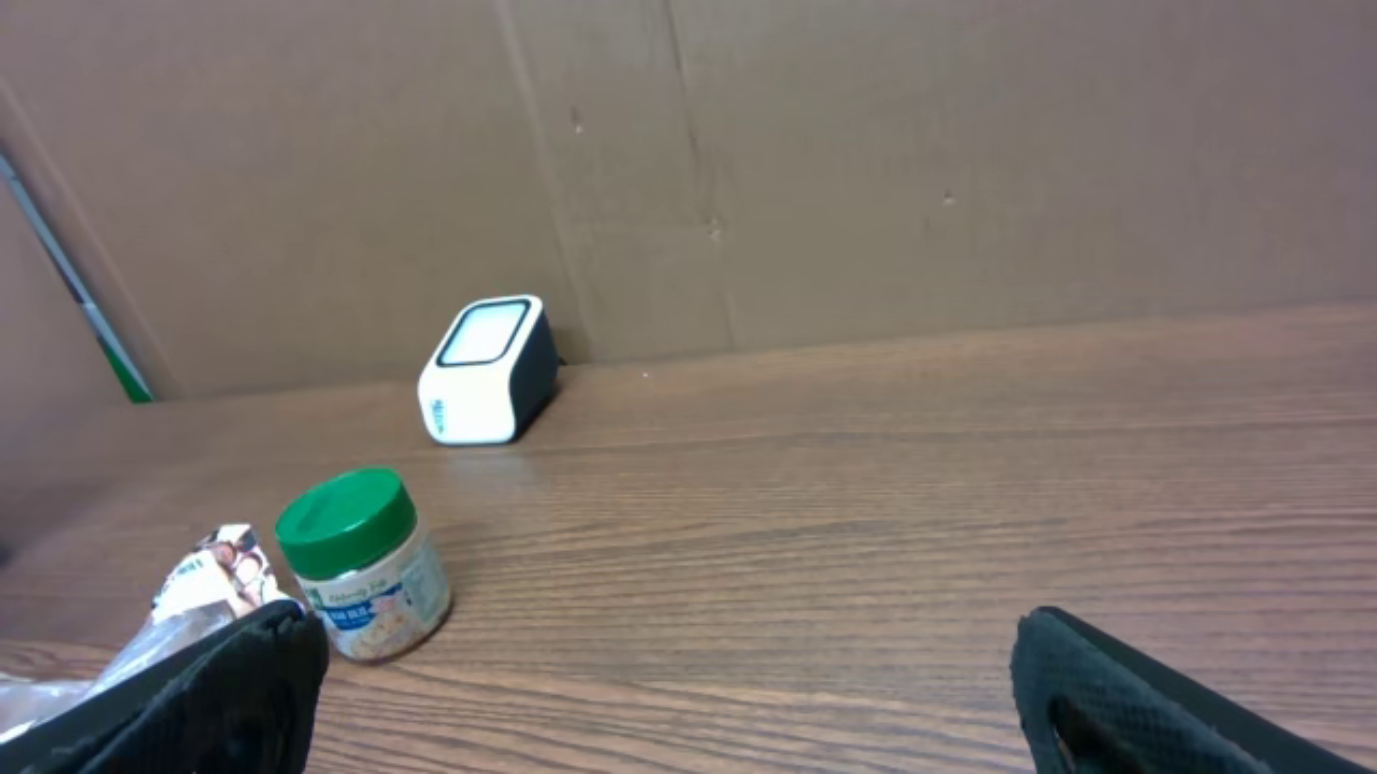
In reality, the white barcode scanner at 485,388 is 120 mm wide.
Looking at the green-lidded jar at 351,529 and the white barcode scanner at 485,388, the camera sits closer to the green-lidded jar.
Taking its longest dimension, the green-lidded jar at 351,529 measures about 100 mm.
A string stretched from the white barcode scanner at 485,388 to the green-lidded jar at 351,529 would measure 229 mm.
